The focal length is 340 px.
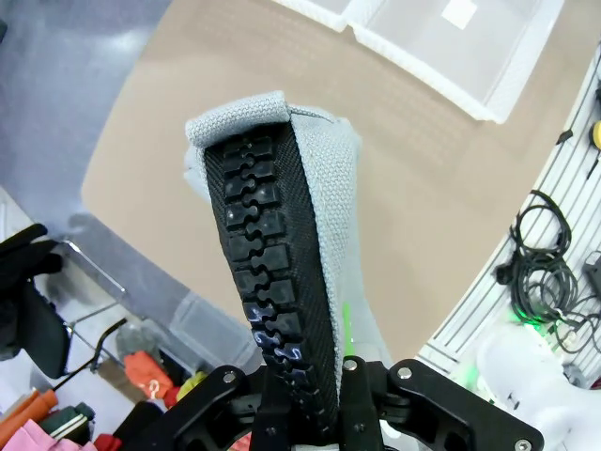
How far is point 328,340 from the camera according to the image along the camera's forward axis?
0.08 m

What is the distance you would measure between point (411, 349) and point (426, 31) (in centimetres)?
45.0

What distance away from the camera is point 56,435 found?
84.7cm

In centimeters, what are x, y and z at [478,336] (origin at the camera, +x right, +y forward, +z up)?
(34.6, 58.8, -20.8)

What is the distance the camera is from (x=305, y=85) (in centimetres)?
42.0

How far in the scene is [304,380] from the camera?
3.11 inches

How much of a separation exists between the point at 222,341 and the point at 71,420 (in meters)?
0.79

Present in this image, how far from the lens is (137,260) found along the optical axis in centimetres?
152.5

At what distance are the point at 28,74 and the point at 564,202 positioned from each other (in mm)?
2528

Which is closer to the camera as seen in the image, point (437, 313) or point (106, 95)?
point (437, 313)

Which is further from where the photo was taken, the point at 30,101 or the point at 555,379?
the point at 30,101

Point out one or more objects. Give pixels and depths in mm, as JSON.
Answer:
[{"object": "bag", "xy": [324, 178], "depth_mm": 88}]

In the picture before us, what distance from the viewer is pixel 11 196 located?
1.60 meters

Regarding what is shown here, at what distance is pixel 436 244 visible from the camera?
0.44 m

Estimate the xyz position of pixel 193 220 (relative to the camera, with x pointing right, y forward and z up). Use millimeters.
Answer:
(-157, 477, 16)

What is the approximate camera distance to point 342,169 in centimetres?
9.3

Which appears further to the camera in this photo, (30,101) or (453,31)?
(30,101)

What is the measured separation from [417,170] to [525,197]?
0.17 m
